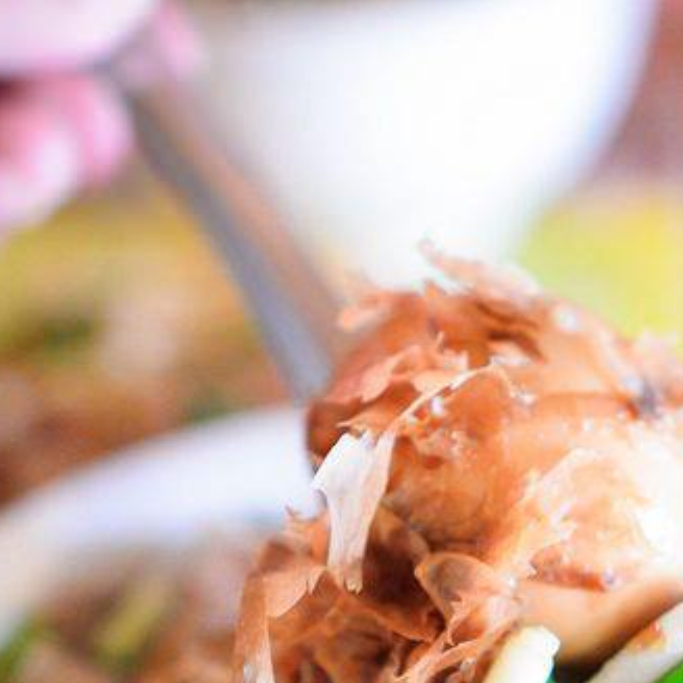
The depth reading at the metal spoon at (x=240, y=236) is 283mm.
